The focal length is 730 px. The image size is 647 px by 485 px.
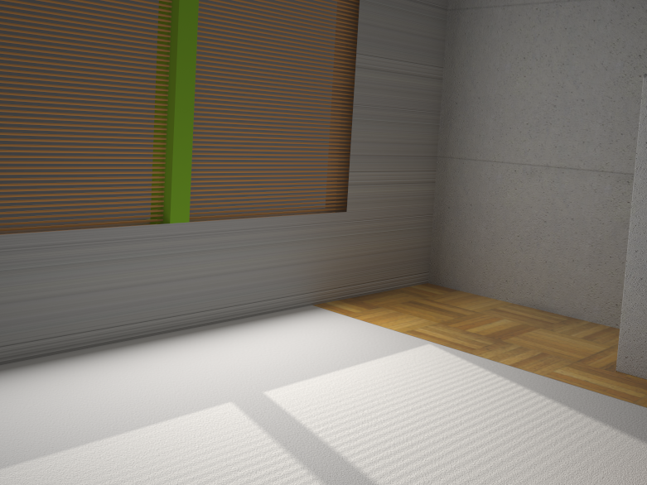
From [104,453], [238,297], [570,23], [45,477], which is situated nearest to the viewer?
[45,477]

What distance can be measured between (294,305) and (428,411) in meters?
1.89

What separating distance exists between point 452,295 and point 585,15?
2.35m

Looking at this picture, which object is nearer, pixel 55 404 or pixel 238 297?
pixel 55 404

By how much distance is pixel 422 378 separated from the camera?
154 inches

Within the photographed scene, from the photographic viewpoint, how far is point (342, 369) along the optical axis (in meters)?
4.00

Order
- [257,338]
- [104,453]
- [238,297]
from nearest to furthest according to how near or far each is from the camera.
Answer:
[104,453], [257,338], [238,297]

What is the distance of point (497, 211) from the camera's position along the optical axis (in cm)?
576

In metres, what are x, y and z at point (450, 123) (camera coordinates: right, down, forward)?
(1.05, -0.99, 6.01)

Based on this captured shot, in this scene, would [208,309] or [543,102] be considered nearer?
[208,309]

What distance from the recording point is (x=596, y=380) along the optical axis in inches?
159

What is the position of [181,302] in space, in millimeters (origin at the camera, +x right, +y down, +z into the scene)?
(-859, 361, 4514)

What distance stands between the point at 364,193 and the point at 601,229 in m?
1.74

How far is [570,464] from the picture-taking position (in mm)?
3009

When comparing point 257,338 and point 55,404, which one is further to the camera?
point 257,338

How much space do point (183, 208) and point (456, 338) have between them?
74.5 inches

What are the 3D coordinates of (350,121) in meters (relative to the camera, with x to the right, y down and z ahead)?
(0.20, -0.91, 5.42)

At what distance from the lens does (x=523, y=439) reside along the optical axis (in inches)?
127

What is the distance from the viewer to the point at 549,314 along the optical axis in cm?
546

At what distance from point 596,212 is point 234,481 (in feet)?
11.5

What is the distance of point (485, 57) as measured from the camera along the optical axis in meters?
5.72

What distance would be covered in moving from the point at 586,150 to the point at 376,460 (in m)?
3.19

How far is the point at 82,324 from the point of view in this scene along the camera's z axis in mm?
4072
